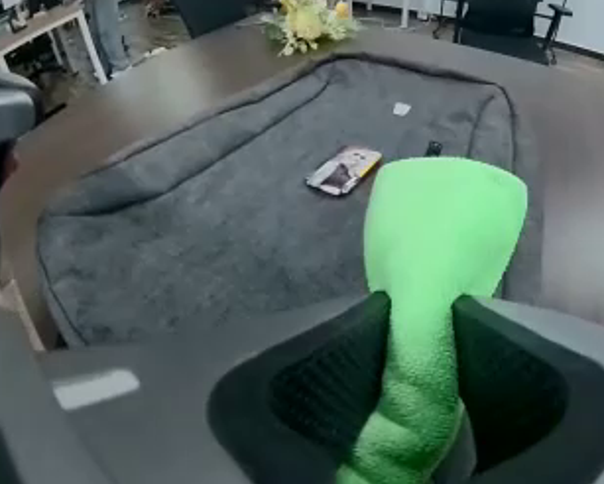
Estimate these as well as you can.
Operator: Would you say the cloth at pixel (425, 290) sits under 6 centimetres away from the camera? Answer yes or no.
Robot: No.
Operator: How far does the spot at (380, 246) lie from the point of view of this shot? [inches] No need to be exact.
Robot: Approx. 5 inches.
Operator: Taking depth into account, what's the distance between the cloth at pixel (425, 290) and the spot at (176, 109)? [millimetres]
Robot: Approx. 475 millimetres.
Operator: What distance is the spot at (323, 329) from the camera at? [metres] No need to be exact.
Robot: Approx. 0.09 metres.
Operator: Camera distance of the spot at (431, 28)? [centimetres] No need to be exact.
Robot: Approx. 233 centimetres.
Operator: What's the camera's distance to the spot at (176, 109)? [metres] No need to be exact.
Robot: Approx. 0.45 metres.
